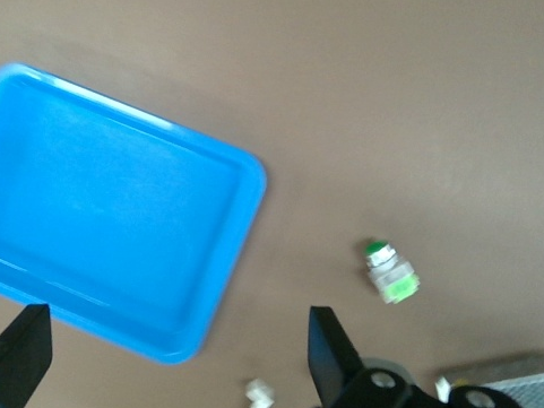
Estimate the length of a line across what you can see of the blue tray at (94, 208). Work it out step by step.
True size ≈ 26.0 cm
Opposite edges: (54, 314), (137, 110)
Size in pixels = √((137 − 54)² + (314 − 110)²) = 220 px
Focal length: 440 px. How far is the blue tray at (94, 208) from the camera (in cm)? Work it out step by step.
Depth = focal length × true size / size in pixels = 440 × 26.0 / 220 = 52.0 cm
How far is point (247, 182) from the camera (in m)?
0.493
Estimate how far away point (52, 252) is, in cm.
53.7
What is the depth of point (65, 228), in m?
0.534
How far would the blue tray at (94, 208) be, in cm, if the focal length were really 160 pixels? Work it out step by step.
Depth = focal length × true size / size in pixels = 160 × 26.0 / 220 = 18.9 cm
